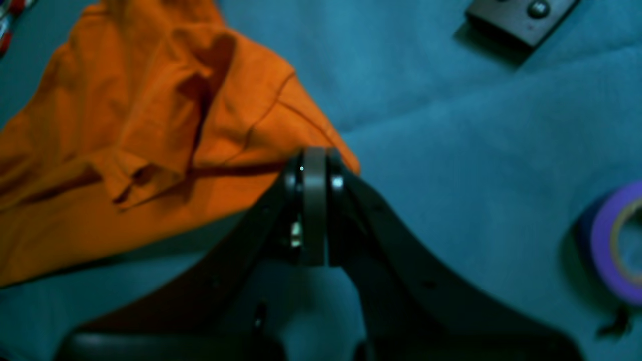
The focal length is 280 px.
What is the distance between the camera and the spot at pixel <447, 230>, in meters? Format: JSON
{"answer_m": 0.149}
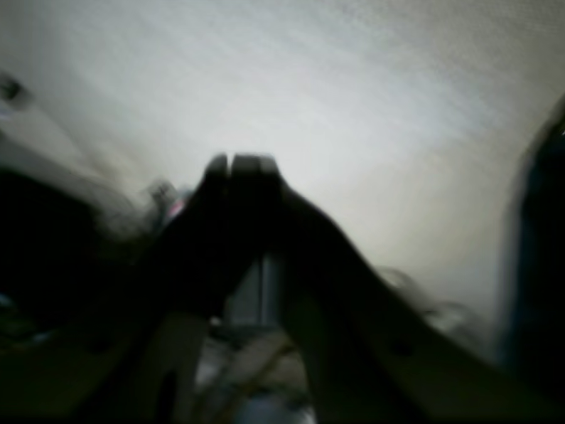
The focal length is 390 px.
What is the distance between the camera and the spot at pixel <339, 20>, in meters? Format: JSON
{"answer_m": 0.672}
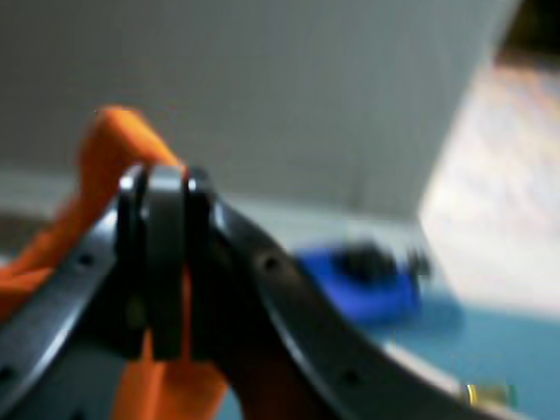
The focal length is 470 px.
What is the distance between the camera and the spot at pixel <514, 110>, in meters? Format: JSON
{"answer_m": 1.166}
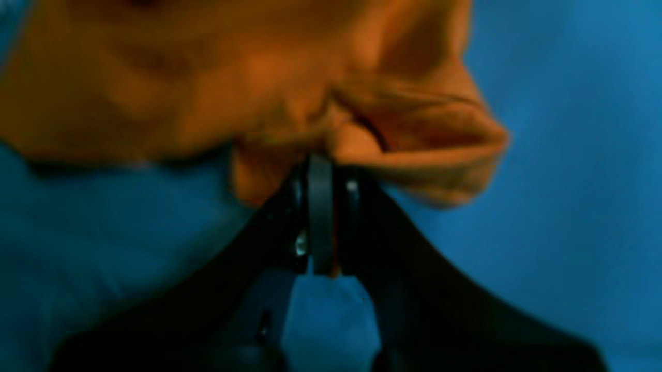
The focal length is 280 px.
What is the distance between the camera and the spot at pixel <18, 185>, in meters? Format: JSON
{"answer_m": 0.240}
